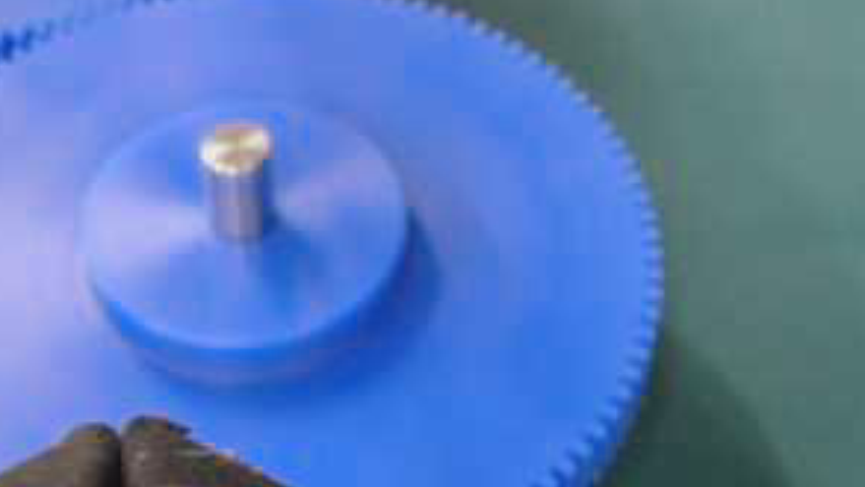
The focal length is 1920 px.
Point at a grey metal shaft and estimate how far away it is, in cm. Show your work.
Pixel: (237, 152)
Edge pixels: (236, 122), (236, 240)
Span in pixels = 240 - 122 = 118 px
True span ≈ 2.1 cm
Depth = focal length × true span / span in pixels = 1920 × 2.1 / 118 = 34.2 cm
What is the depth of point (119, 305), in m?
0.34
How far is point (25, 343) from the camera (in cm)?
34.4
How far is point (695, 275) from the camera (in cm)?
40.1
